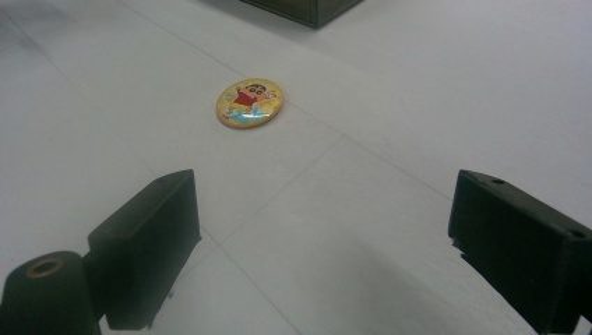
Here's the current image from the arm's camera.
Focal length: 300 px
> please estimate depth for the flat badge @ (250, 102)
Approximately 7.6 inches.
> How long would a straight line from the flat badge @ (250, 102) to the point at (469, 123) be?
Approximately 5.2 inches.
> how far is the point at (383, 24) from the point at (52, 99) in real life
Approximately 10.4 inches.
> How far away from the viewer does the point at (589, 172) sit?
Approximately 6.0 inches.
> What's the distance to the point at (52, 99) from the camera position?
Approximately 8.8 inches.
